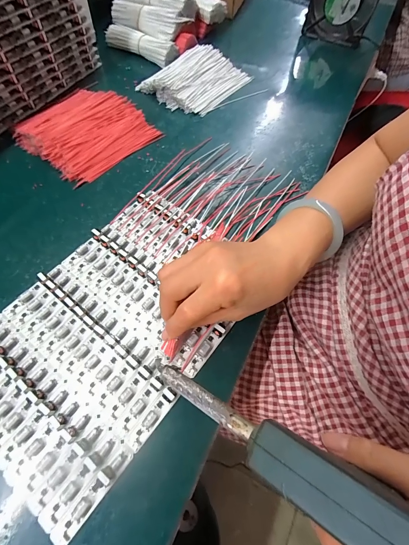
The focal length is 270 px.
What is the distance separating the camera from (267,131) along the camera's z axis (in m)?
0.43

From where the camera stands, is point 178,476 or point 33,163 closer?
point 178,476

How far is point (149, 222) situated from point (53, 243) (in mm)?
116

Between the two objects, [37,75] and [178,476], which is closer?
[178,476]

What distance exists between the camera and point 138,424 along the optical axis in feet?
0.77

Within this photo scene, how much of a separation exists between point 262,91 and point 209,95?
0.347ft

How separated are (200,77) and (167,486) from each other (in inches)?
22.39

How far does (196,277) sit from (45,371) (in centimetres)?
17.1

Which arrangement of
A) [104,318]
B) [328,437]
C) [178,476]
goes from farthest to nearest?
1. [104,318]
2. [178,476]
3. [328,437]

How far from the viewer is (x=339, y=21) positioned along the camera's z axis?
538 millimetres

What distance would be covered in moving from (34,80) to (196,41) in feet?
1.04

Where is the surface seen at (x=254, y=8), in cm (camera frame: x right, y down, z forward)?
(11.7, -62.4, 62.7)

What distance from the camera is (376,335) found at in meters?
0.28

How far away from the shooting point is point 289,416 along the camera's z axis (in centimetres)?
32.2

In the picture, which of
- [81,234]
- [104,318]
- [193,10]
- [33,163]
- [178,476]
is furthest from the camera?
[193,10]

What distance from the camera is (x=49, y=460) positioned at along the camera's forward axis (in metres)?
0.21

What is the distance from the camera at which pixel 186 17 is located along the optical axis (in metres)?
0.48

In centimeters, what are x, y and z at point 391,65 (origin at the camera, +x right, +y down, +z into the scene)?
(60.3, -67.3, 88.7)

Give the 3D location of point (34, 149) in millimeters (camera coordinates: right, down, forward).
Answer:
(-240, -174, 363)

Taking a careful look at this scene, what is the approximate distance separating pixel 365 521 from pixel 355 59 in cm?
74.4

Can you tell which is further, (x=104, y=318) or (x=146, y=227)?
(x=146, y=227)

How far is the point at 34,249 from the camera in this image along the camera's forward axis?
0.991 feet

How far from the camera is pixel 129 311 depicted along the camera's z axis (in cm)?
27.8
